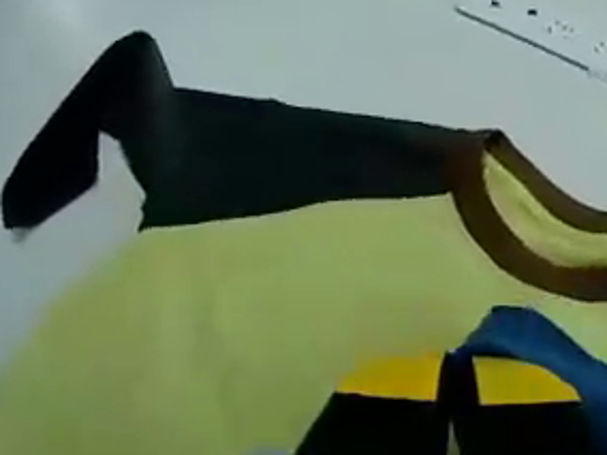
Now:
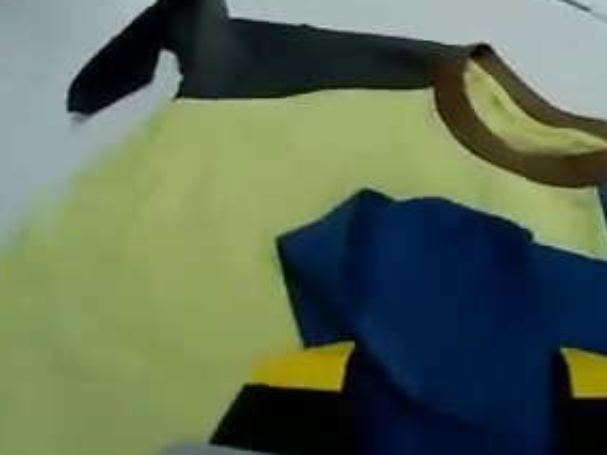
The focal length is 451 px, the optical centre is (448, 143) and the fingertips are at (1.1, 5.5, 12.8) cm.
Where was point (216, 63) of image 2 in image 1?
[181, 167]
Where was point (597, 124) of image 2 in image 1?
out of view
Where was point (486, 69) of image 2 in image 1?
[503, 163]
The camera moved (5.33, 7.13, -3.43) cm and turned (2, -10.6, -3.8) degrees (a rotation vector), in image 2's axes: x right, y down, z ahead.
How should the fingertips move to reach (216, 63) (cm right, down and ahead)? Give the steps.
Match in image 1: (181, 167)
Lens distortion: too large to triangulate
Depth ≈ 29.2 cm
Right of the camera ≈ -16.8 cm
Down from the camera ≈ -5.8 cm
Offset = (right, down, depth) - fingertips = (-16.8, -5.8, 29.2) - (1.1, 5.5, 12.8) = (-17.9, -11.3, 16.4) cm
Is that point where the fingertips would close? no
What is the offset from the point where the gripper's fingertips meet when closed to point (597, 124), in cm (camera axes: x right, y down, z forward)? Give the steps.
Match in image 1: out of view, so can't triangulate
Depth ≈ 24.7 cm
Right of the camera ≈ 8.5 cm
Down from the camera ≈ -1.0 cm
Offset = (right, down, depth) - fingertips = (8.5, -1.0, 24.7) - (1.1, 5.5, 12.8) = (7.4, -6.5, 11.9) cm
Is that point where the fingertips would close? no
